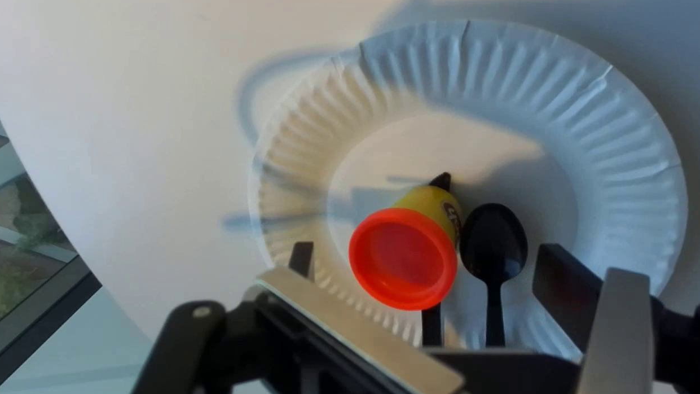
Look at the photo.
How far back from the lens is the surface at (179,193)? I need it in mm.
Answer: approx. 282 mm
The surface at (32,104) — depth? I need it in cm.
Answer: approx. 27.1 cm
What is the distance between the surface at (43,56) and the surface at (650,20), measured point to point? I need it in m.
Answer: approx. 0.316 m
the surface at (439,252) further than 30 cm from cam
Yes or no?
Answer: no
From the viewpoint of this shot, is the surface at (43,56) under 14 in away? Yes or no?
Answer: yes
